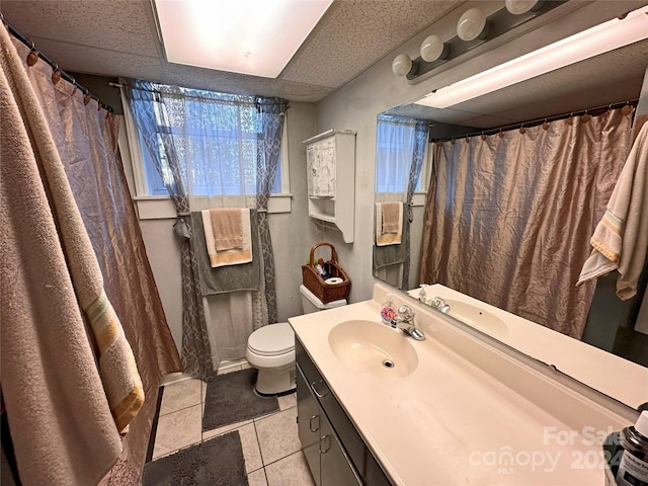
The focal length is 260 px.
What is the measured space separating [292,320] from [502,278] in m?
0.93

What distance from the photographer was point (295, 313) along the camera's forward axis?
2.41 metres

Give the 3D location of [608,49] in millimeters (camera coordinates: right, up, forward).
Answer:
(722, 493, 664)

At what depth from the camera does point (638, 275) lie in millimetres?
632

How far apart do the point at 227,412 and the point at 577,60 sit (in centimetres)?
237

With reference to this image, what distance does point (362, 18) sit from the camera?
3.37 ft

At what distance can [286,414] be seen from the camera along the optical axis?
1746 millimetres

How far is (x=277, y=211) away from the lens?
84.3 inches

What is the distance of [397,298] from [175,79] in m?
1.84

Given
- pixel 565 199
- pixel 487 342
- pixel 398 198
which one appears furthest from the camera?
pixel 398 198

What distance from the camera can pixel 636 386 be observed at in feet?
2.14

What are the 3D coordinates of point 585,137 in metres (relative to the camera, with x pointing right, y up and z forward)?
(0.71, 0.29, 0.71)

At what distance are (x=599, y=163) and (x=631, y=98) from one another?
152 mm

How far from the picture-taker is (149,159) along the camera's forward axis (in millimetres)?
1798

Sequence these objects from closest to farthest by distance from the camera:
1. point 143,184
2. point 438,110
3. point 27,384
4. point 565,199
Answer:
point 27,384, point 565,199, point 438,110, point 143,184

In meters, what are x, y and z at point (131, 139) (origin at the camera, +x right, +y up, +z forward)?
(-1.26, 0.68, 1.71)

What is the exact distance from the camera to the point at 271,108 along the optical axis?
1930mm

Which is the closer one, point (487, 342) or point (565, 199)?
point (565, 199)

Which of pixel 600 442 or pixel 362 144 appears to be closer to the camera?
pixel 600 442

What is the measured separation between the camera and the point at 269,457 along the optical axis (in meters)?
1.47

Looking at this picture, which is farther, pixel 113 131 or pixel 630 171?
pixel 113 131

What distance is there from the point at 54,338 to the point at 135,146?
5.38ft

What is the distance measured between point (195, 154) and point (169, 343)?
1403 mm
